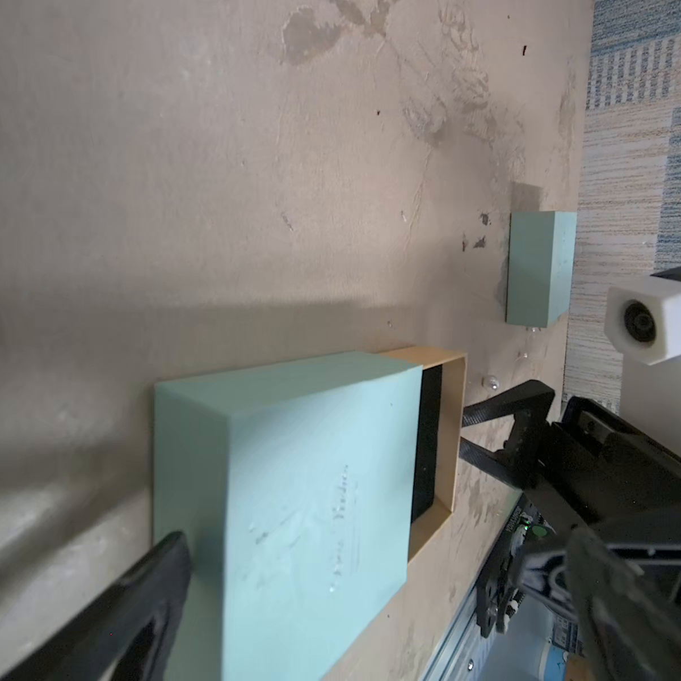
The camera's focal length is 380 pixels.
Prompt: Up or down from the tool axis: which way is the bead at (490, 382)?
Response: Down

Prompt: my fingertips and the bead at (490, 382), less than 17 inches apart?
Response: Yes

